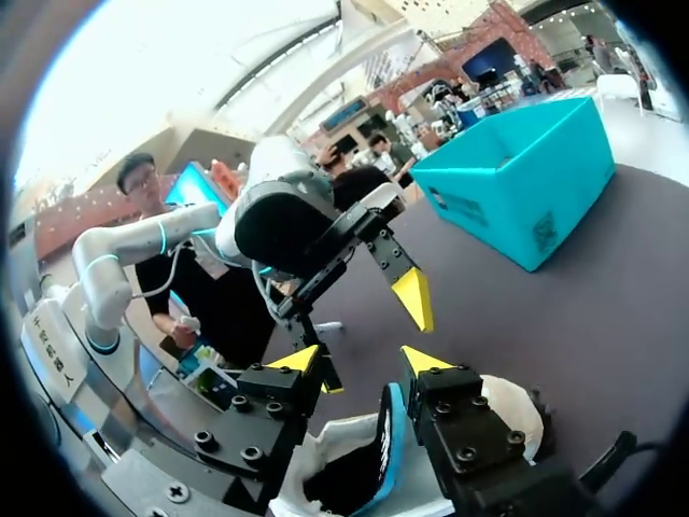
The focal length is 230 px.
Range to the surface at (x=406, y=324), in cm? 33.7
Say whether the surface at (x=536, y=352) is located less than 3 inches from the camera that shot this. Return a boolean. false
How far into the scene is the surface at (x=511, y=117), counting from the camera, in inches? 14.2
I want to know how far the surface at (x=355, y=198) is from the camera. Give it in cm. 166.1
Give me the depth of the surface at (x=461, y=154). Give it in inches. 19.6
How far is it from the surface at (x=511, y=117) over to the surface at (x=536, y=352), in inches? 20.2
